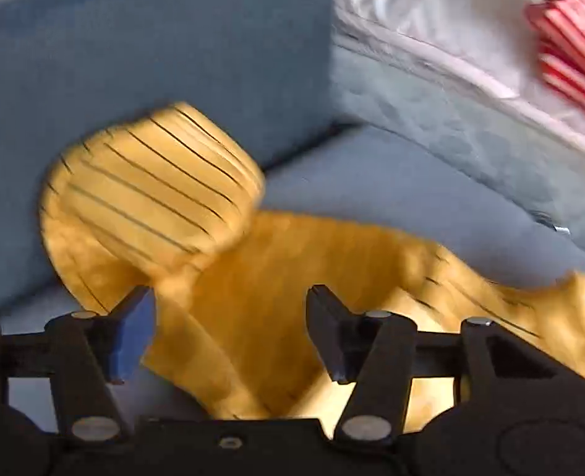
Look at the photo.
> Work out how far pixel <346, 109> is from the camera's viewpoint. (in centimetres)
It's roughly 43.1 cm from the lens.
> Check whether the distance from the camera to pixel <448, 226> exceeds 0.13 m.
yes
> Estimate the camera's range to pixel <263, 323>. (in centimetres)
24.2 cm from the camera.
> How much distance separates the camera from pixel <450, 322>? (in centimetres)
It's roughly 22.7 cm from the lens.
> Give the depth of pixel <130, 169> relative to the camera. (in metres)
I'd estimate 0.238 m.
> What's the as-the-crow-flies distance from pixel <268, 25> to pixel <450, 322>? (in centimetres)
Looks like 23.3 cm.
